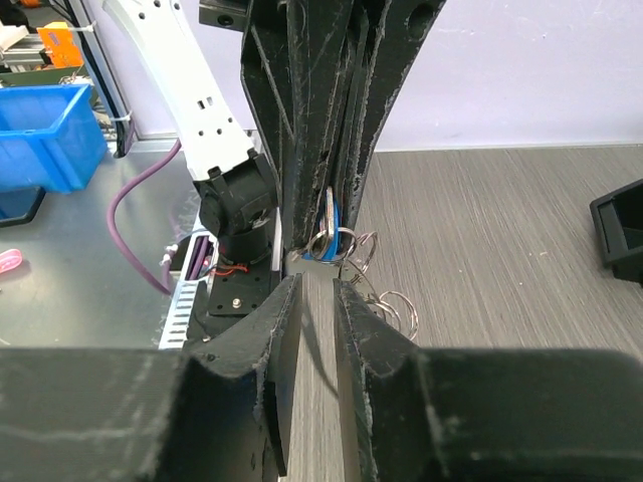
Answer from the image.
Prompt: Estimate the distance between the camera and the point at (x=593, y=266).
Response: about 0.495 meters

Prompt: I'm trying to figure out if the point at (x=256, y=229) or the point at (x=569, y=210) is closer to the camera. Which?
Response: the point at (x=256, y=229)

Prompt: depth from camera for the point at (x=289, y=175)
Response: about 0.135 meters

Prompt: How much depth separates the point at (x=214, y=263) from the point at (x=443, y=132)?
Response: about 0.224 meters

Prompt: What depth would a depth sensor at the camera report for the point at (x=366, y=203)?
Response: about 0.591 meters

